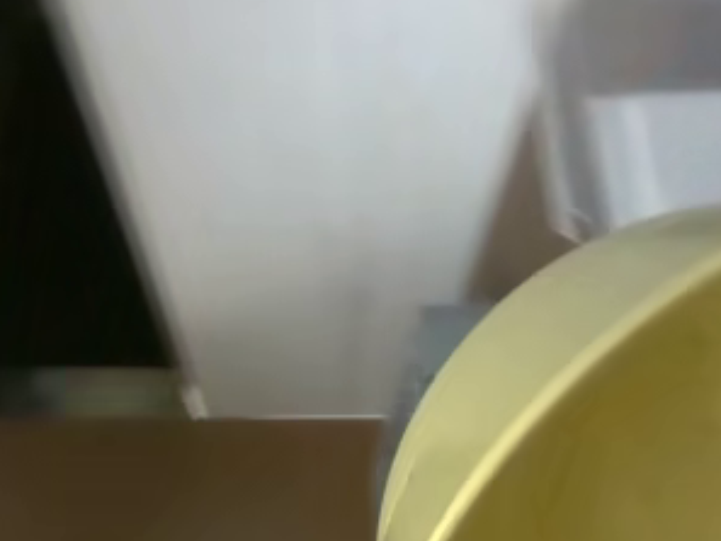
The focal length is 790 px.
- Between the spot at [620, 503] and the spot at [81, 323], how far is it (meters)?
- Estimated: 1.12 metres.
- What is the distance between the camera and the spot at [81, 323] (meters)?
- The depth is 1.16 metres.
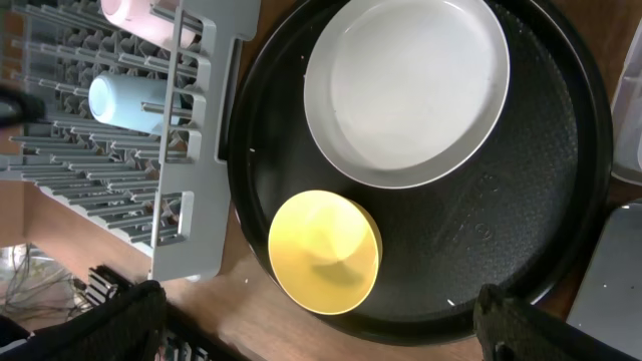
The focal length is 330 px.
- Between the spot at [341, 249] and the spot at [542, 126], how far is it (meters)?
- Estimated: 0.21 metres.
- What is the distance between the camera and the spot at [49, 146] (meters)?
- The depth is 0.58 metres.
